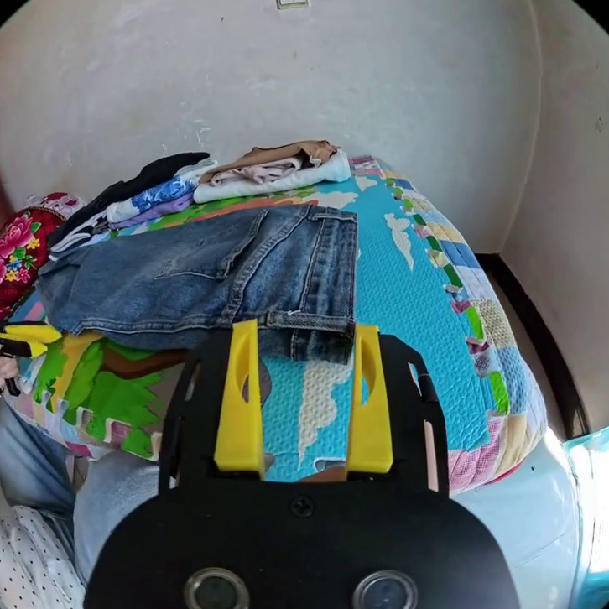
depth at the spot at pixel (338,250): 11 in.
depth at the spot at pixel (337,372): 8 in.
depth at the spot at pixel (165,378): 9 in.
depth at the spot at pixel (492,244): 44 in.
